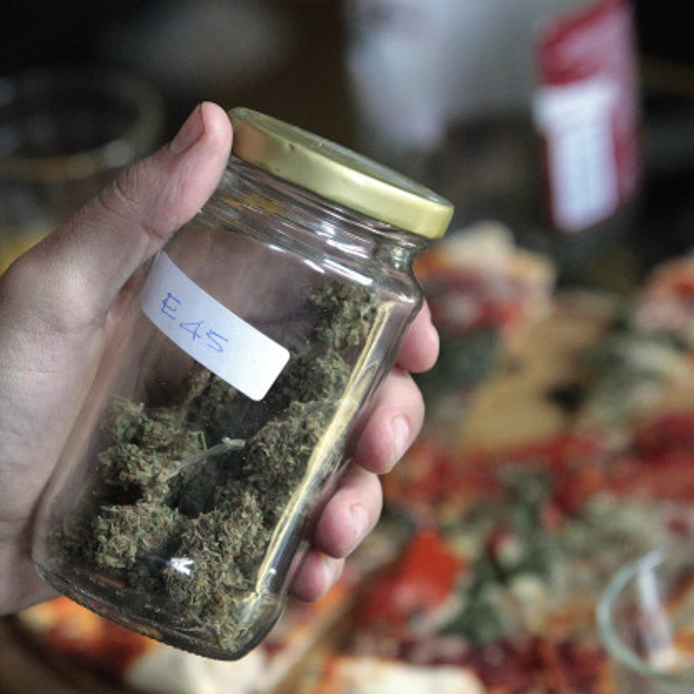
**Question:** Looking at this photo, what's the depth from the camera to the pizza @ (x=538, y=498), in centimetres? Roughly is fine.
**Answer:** Estimated at 84 centimetres.

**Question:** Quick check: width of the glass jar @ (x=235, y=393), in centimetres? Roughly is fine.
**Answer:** Maybe 7 centimetres.

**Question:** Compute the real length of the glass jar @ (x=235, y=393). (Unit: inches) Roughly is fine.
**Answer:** I'd put the glass jar @ (x=235, y=393) at 5 inches.

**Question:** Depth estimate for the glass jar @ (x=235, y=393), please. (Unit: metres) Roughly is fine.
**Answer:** 0.57 metres from the camera.

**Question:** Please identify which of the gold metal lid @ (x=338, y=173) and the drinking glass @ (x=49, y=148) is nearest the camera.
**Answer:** The gold metal lid, I think.

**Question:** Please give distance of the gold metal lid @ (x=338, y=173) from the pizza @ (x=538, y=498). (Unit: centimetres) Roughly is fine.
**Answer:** Close to 32 centimetres.

